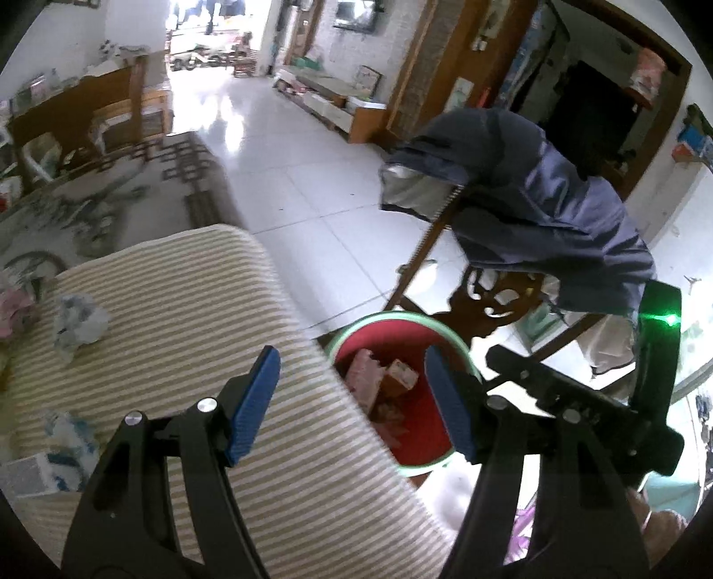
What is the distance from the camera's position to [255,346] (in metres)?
0.251

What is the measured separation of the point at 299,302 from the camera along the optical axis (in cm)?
116.8

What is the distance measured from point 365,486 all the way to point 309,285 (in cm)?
108.0

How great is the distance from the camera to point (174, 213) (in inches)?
12.90

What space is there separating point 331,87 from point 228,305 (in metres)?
2.809

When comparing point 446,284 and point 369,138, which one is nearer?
point 446,284

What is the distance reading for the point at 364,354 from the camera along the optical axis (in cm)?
46.8

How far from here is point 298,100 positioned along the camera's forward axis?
266.6 cm

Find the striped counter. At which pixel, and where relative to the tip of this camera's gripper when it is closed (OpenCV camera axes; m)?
(178, 290), offset (-0.195, -0.022, 0.130)

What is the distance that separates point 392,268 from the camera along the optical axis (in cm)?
144.3

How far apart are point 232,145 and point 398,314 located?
2107mm

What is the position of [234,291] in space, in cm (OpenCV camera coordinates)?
(-13.2, 1.3, 28.1)

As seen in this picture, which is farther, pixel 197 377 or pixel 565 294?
pixel 565 294

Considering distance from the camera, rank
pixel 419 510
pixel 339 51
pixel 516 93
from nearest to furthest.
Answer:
pixel 419 510, pixel 516 93, pixel 339 51

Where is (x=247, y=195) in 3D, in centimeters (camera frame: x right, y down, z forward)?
(-64.4, -50.7, 151.9)

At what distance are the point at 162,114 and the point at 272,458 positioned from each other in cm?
203.9

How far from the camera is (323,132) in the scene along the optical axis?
7.624ft

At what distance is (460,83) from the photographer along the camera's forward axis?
156.8cm
